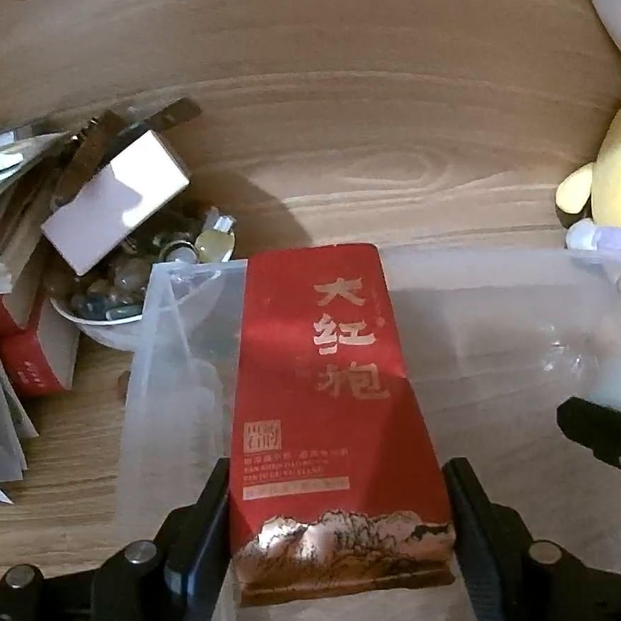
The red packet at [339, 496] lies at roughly 9.7 cm from the camera.
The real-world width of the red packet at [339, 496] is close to 5.1 cm.
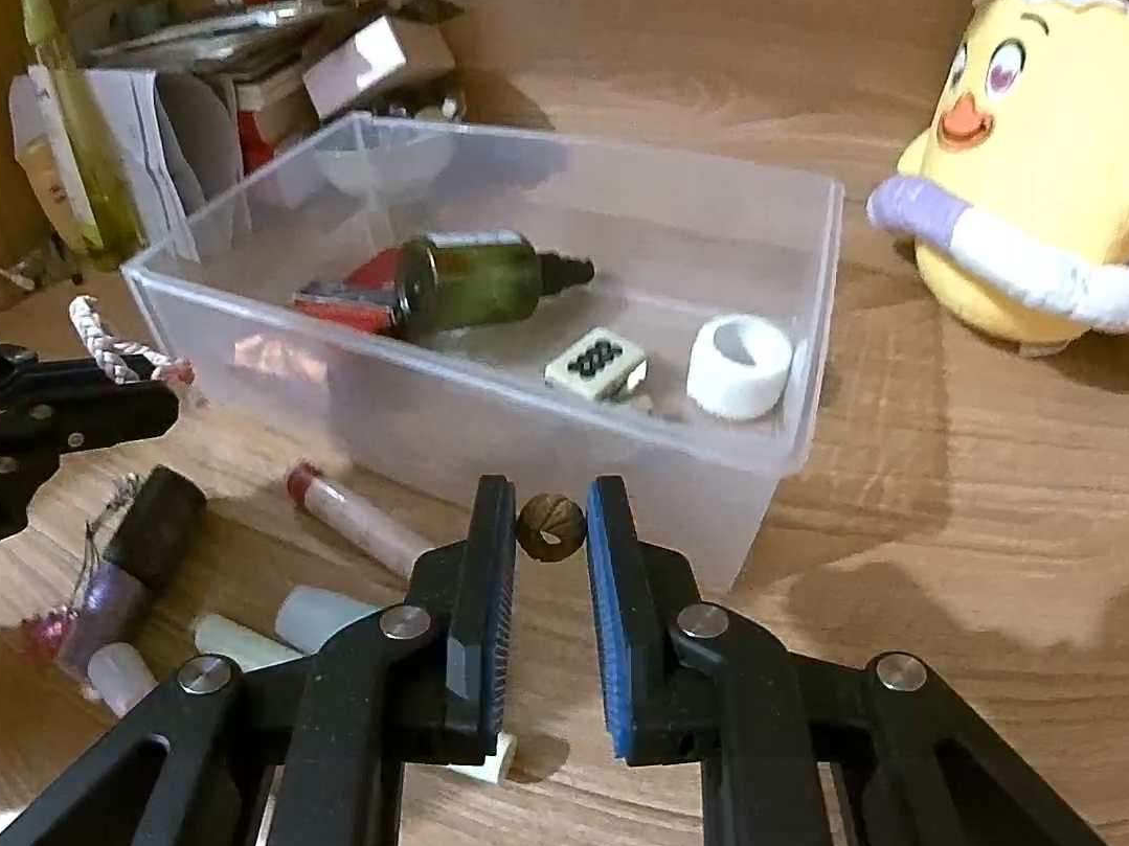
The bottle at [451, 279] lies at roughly 25.4 cm from the camera.
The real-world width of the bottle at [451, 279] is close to 3.8 cm.
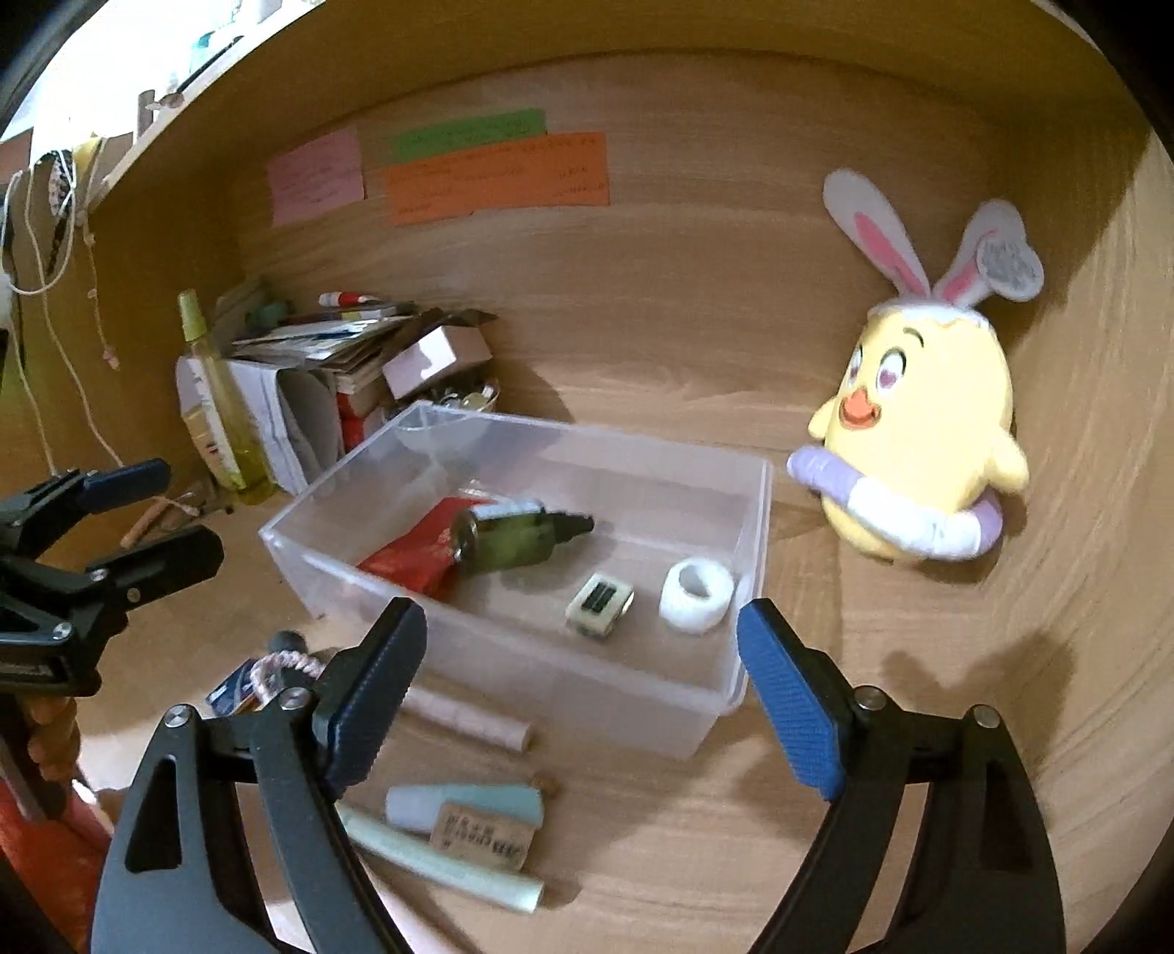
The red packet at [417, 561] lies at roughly 26.3 cm from the camera.
